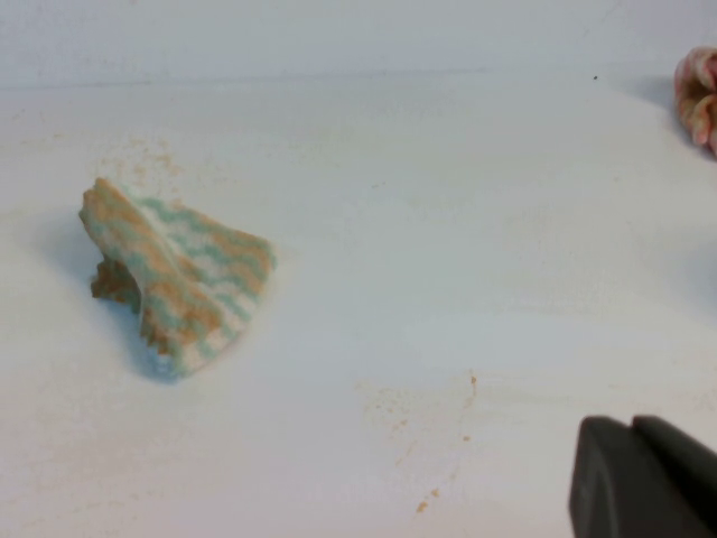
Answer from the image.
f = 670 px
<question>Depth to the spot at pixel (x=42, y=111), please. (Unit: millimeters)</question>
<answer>489</answer>
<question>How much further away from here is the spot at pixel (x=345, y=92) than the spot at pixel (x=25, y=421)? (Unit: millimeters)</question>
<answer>214</answer>
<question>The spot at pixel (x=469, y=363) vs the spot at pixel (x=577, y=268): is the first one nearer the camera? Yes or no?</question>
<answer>Yes.</answer>
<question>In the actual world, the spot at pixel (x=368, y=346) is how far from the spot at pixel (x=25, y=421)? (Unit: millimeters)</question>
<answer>156</answer>
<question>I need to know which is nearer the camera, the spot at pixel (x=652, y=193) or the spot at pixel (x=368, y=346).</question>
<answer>spot at pixel (x=368, y=346)</answer>
